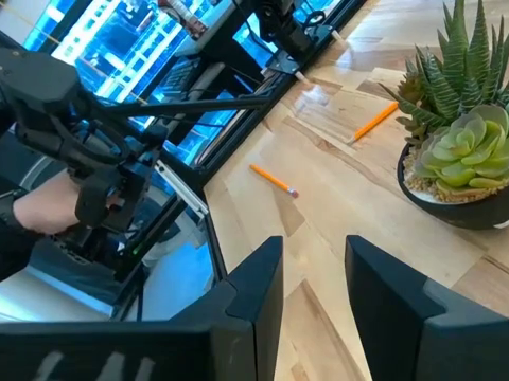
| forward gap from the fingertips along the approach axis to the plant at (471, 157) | 103 millimeters |
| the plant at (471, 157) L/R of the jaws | Right |
